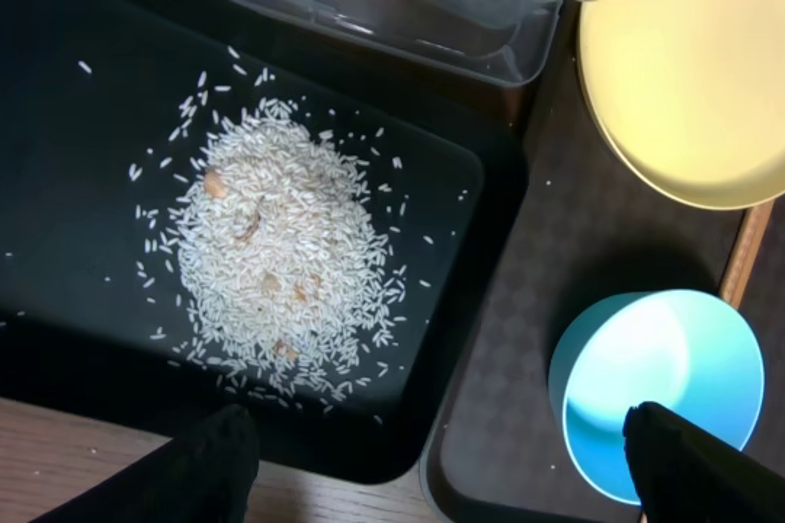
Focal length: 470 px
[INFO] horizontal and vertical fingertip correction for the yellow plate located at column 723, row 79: Right: 0.170 m; up: 0.048 m.
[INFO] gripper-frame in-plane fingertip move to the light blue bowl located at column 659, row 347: Right: 0.139 m; down: 0.106 m.
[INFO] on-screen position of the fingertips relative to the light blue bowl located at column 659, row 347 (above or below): Below.
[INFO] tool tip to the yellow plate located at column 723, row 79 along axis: 0.228 m.
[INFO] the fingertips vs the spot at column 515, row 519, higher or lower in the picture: Higher.
